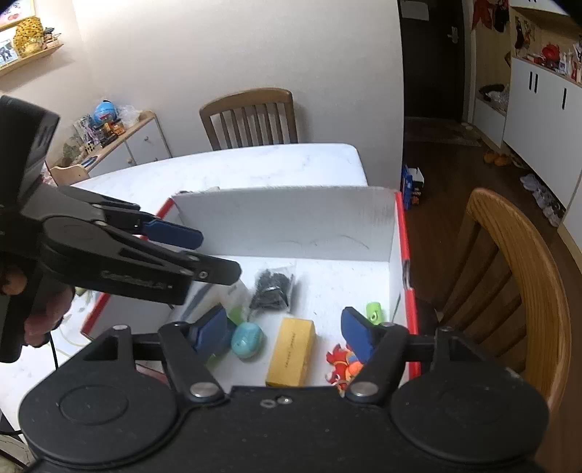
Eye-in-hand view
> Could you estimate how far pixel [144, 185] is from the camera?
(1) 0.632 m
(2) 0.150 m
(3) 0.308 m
1
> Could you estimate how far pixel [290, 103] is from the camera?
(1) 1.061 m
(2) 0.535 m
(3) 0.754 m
1
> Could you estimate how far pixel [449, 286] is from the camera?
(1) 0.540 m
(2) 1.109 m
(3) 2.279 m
1
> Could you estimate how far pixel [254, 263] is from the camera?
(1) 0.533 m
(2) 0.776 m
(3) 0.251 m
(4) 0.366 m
4
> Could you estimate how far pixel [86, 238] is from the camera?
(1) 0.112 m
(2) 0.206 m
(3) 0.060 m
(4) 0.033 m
1
